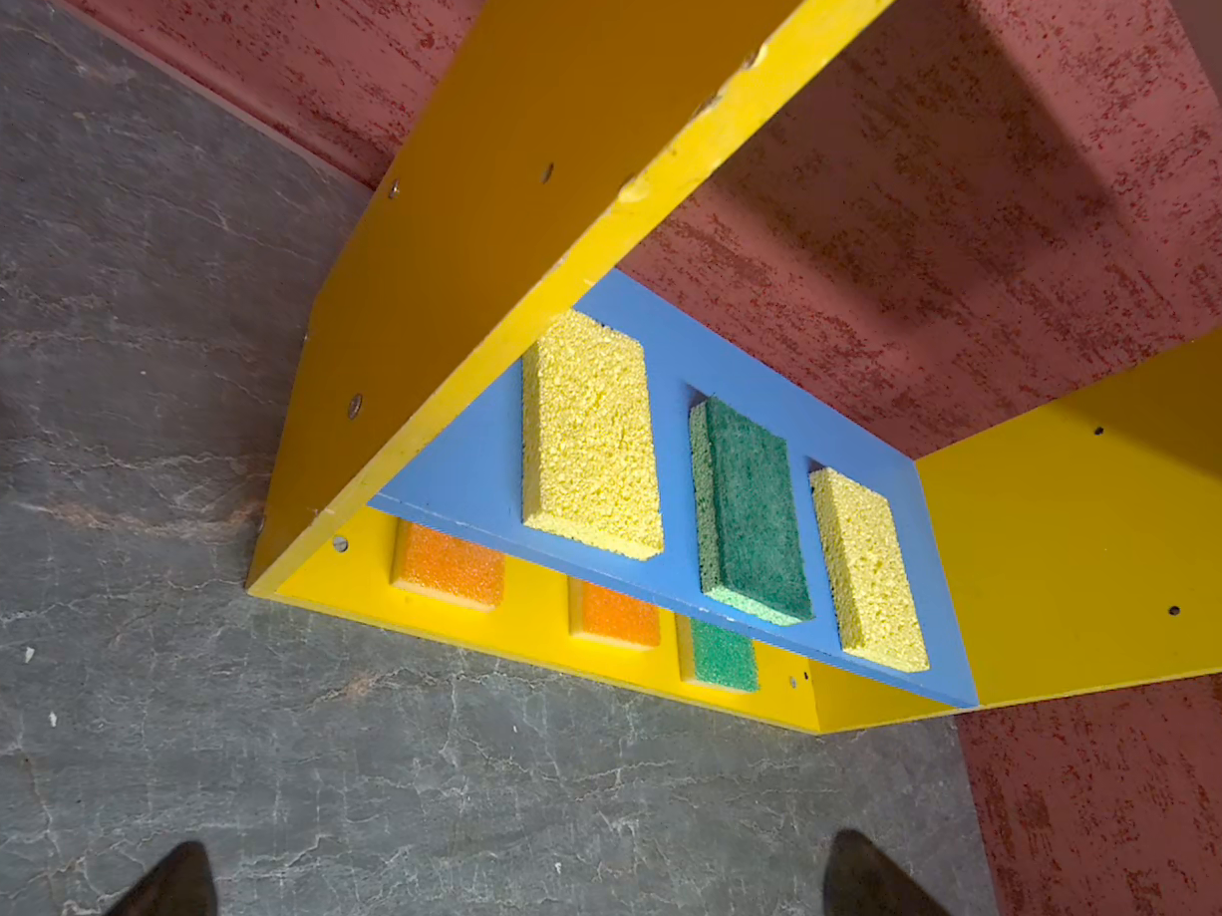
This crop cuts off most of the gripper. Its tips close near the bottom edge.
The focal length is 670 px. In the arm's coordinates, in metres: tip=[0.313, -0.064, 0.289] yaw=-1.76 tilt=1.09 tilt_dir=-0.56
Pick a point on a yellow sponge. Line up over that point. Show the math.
Yellow sponge: pixel (590, 490)
Going straight down, the gripper lands at: (144, 891)
Error right in the picture ≈ 0.128 m
Error up in the picture ≈ 0.152 m
Picture right, in the arm's axes = (cos(yaw), sin(yaw)) = (cos(-1.76), sin(-1.76)) = (-0.188, -0.982)
Picture up, in the arm's axes = (-sin(yaw), cos(yaw)) = (0.982, -0.188)
Move = error right × picture right + error up × picture up = 0.128 × (-0.188, -0.982) + 0.152 × (0.982, -0.188) = (0.125, -0.154) m
New position = tip + move = (0.313, -0.064) + (0.125, -0.154) = (0.438, -0.218) m
Length of the move = √(0.125² + (-0.154)²) = 0.198 m
Lined up already (within 0.02 m)? 0.198 ≥ 0.02, so no
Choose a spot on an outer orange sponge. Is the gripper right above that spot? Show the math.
Outer orange sponge: pixel (451, 570)
Going straight down, the gripper lands at: (144, 891)
Error right in the picture ≈ 0.127 m
Error up in the picture ≈ 0.158 m
Picture right, in the arm's axes = (cos(yaw), sin(yaw)) = (cos(-1.76), sin(-1.76)) = (-0.188, -0.982)
Picture up, in the arm's axes = (-sin(yaw), cos(yaw)) = (0.982, -0.188)
Move = error right × picture right + error up × picture up = 0.127 × (-0.188, -0.982) + 0.158 × (0.982, -0.188) = (0.131, -0.154) m
New position = tip + move = (0.313, -0.064) + (0.131, -0.154) = (0.444, -0.218) m
Length of the move = √(0.131² + (-0.154)²) = 0.202 m
Lined up (within 0.02 m)? 0.202 ≥ 0.02, so no
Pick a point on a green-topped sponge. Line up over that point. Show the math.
Green-topped sponge: pixel (750, 565)
Going straight down, the gripper lands at: (144, 891)
Error right in the picture ≈ 0.238 m
Error up in the picture ≈ 0.141 m
Picture right, in the arm's axes = (cos(yaw), sin(yaw)) = (cos(-1.76), sin(-1.76)) = (-0.188, -0.982)
Picture up, in the arm's axes = (-sin(yaw), cos(yaw)) = (0.982, -0.188)
Move = error right × picture right + error up × picture up = 0.238 × (-0.188, -0.982) + 0.141 × (0.982, -0.188) = (0.094, -0.260) m
New position = tip + move = (0.313, -0.064) + (0.094, -0.260) = (0.407, -0.324) m
Length of the move = √(0.094² + (-0.260)²) = 0.276 m
Lined up already (within 0.02 m)? 0.276 ≥ 0.02, so no
